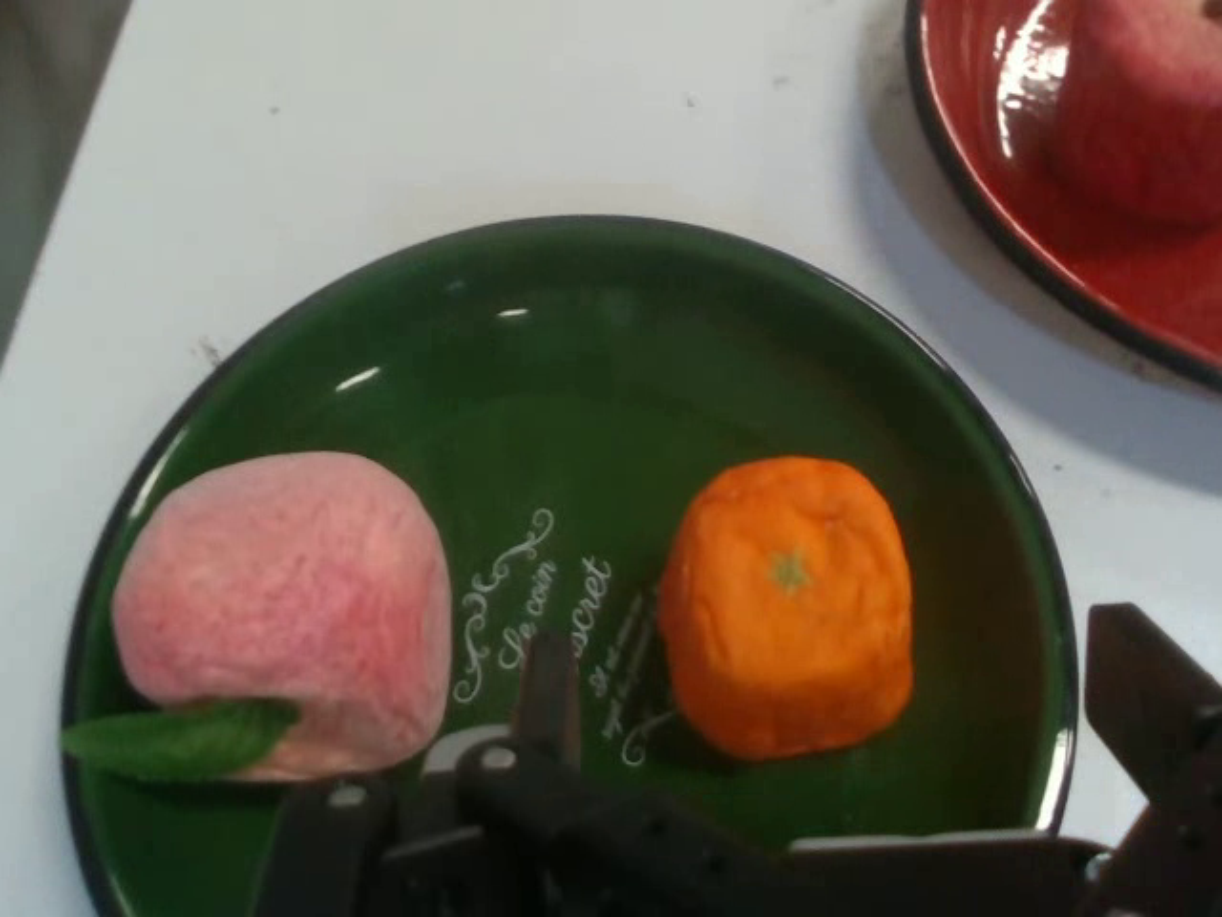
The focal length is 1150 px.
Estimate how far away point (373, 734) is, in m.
0.249
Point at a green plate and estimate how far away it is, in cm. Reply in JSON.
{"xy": [573, 325], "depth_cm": 31.3}
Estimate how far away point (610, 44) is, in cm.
37.1
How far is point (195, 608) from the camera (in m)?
0.229
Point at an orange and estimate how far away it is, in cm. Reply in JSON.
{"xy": [787, 604], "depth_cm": 24.0}
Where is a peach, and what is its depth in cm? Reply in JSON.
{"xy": [287, 608], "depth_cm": 23.2}
